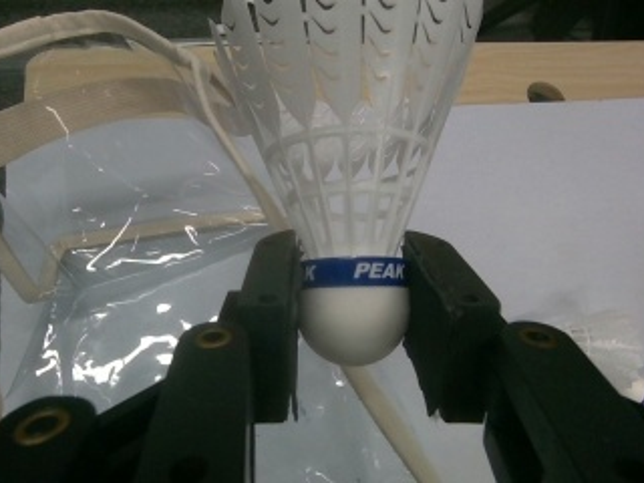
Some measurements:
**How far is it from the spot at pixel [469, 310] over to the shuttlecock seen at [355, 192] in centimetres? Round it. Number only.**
3

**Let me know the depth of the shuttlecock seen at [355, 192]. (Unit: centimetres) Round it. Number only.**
9

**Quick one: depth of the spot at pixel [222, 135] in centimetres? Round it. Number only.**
17

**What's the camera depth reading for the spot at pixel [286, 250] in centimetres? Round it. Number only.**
10

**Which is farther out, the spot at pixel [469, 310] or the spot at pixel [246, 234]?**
spot at pixel [246, 234]

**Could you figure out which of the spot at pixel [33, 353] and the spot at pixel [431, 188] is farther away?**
spot at pixel [431, 188]

